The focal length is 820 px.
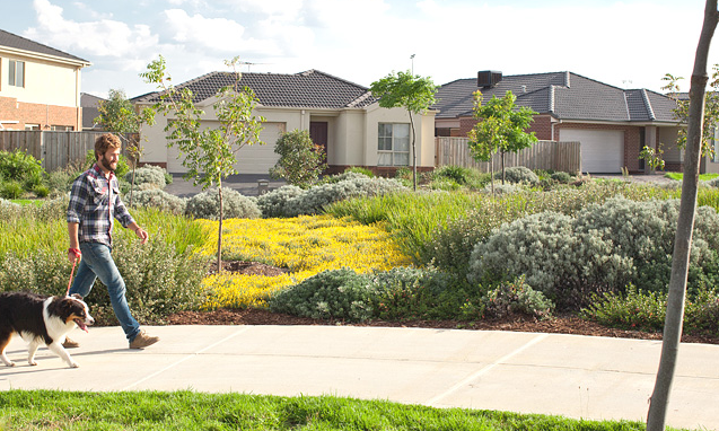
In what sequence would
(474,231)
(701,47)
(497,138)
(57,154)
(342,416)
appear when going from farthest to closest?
(57,154) > (497,138) > (474,231) > (342,416) > (701,47)

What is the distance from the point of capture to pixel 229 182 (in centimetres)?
3287

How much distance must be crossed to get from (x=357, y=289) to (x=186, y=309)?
6.11 ft

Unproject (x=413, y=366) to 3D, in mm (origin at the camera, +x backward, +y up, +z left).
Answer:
(-6281, -1140, -408)

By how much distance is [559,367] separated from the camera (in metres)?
6.13

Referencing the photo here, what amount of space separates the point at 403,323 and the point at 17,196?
2018 cm

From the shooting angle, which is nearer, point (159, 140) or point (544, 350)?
point (544, 350)

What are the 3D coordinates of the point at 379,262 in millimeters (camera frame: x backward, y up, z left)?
(-11191, -634, -272)

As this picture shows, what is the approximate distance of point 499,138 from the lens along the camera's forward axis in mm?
24819

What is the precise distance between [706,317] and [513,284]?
1711 mm

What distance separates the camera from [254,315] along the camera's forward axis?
27.9 feet

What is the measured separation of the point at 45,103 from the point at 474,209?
33.9 meters

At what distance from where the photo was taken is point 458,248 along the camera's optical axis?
33.9 ft

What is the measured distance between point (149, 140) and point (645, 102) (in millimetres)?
26410

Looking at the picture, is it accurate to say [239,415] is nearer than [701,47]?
No

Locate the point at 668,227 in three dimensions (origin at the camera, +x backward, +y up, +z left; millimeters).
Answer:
(-8870, -124, -3277)

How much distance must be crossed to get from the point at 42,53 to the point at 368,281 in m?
35.2

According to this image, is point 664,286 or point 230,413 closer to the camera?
point 230,413

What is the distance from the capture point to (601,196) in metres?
11.2

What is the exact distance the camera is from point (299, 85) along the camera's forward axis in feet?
123

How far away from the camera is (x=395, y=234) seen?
41.8 ft

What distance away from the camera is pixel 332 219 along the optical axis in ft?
54.0

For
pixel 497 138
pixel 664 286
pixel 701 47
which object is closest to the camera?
pixel 701 47
